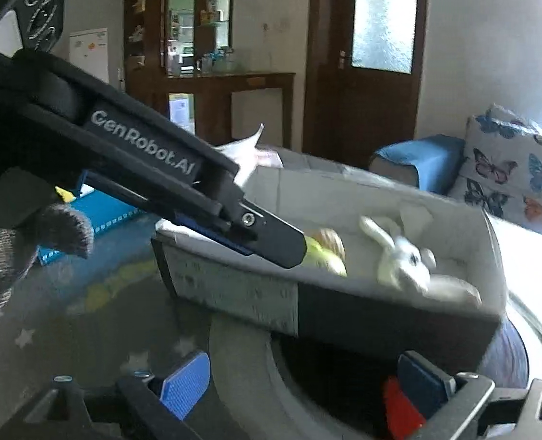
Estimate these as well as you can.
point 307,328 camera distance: 10.2 inches
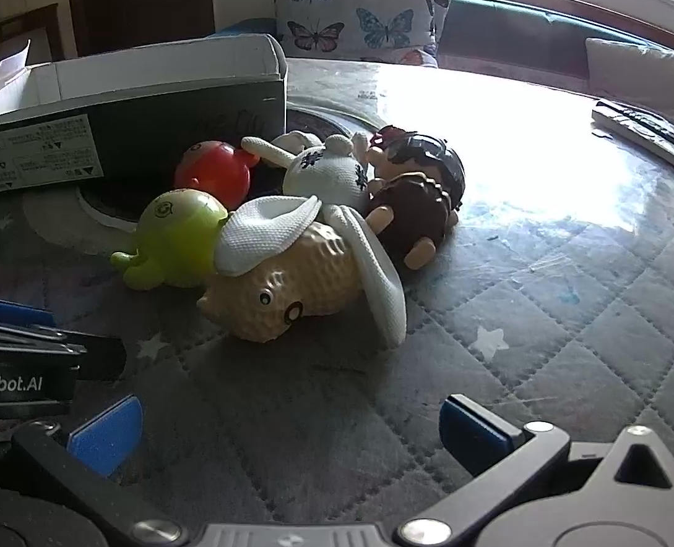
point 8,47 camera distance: 77.5 inches
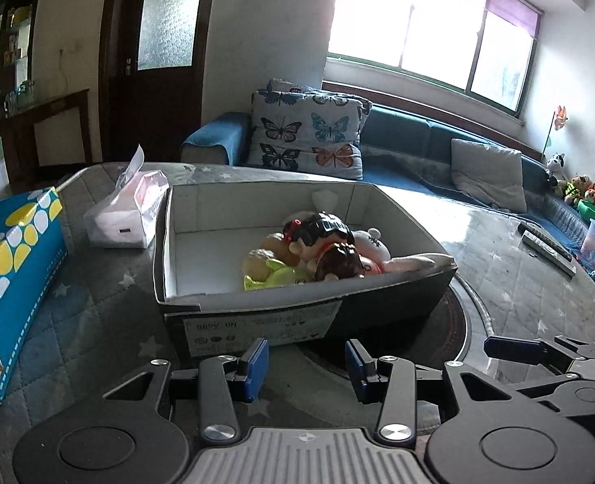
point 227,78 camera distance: 67.6 inches
